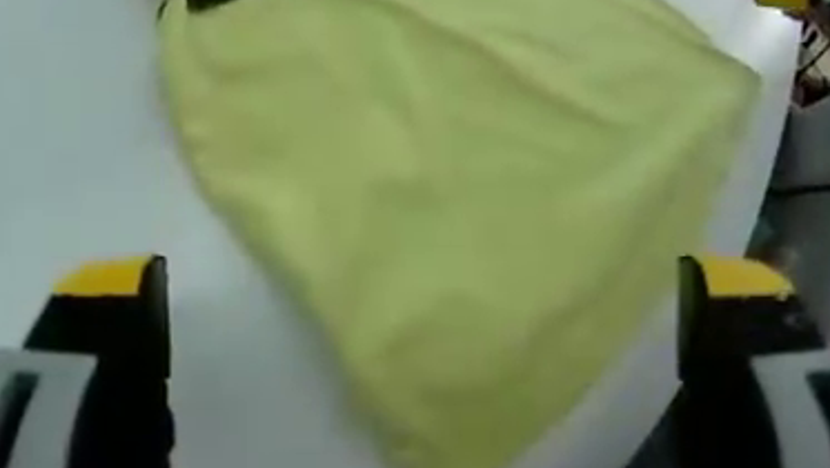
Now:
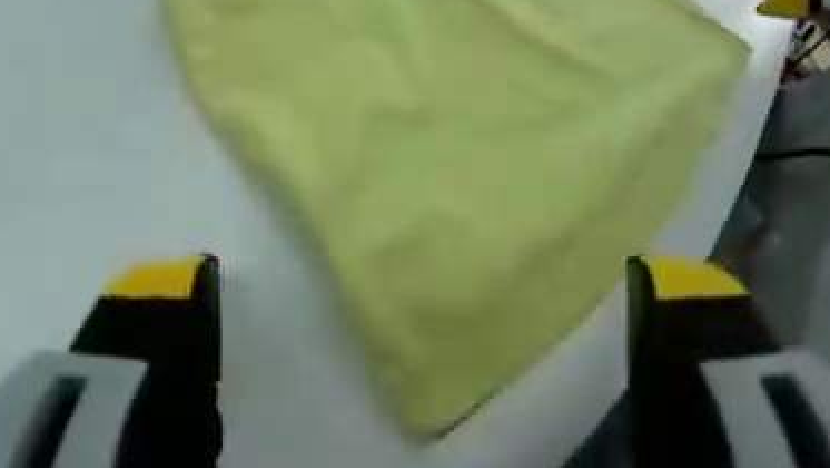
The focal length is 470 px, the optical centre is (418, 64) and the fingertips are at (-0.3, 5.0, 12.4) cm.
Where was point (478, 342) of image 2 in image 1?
[491, 418]
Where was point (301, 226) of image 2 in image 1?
[305, 309]
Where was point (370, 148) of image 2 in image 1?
[375, 224]
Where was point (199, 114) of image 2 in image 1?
[197, 191]
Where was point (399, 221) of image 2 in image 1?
[407, 302]
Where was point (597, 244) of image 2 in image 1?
[606, 305]
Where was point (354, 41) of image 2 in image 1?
[355, 105]
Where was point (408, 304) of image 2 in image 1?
[420, 384]
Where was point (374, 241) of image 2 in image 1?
[383, 323]
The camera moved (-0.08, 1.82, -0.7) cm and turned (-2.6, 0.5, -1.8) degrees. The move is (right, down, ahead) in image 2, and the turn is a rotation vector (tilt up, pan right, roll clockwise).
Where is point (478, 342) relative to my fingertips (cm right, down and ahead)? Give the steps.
Match in image 1: (491, 418)
Lens distortion: too large to triangulate
Depth by eye ≈ 13.0 cm
Right of the camera ≈ 1.9 cm
Down from the camera ≈ 8.8 cm
Offset = (right, down, depth) - fingertips = (1.9, 8.8, 13.0) - (-0.3, 5.0, 12.4) = (2.2, 3.8, 0.6) cm
If I closed now, would that point be between the fingertips? no
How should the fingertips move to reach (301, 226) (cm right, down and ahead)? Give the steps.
Match in image 1: (305, 309)
Lens distortion: too large to triangulate
Depth by eye ≈ 14.5 cm
Right of the camera ≈ -3.9 cm
Down from the camera ≈ 5.3 cm
Offset = (right, down, depth) - fingertips = (-3.9, 5.3, 14.5) - (-0.3, 5.0, 12.4) = (-3.6, 0.3, 2.1) cm
If I closed now, would that point be between the fingertips? no
